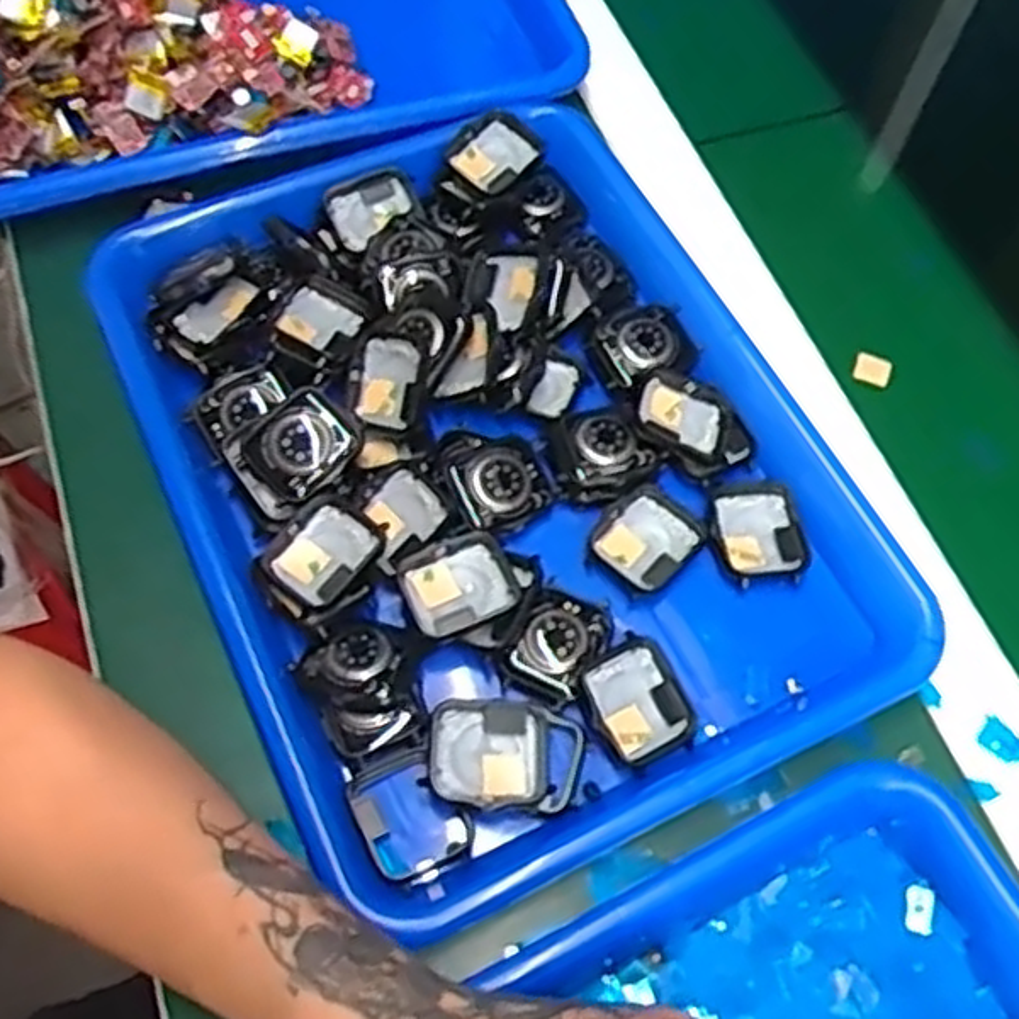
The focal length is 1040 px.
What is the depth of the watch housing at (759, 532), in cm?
43.6
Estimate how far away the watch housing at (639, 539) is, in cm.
42.9
